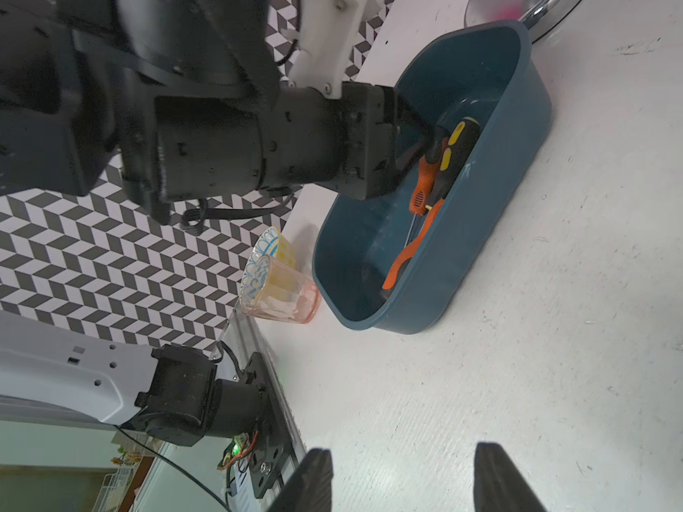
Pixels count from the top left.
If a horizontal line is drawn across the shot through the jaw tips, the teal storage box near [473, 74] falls above it.
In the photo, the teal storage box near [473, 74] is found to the right of the gripper.
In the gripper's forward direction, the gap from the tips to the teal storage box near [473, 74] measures 29.1 centimetres.
